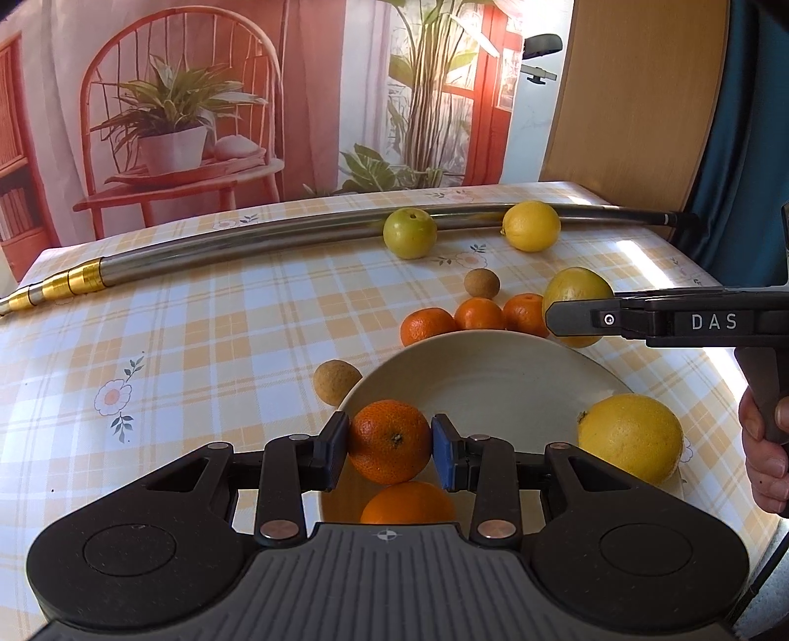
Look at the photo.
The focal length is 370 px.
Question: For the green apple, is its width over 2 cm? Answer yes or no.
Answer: yes

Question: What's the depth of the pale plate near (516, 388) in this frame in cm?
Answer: 22.0 cm

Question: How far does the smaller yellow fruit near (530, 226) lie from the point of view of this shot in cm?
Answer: 33.4 cm

